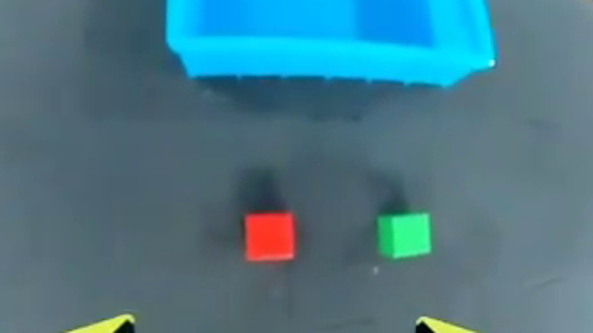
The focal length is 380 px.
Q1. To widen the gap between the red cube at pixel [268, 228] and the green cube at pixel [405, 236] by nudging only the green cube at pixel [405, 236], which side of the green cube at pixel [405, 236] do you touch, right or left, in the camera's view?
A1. Left

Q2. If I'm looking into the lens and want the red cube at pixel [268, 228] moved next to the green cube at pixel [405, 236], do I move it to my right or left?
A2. Left

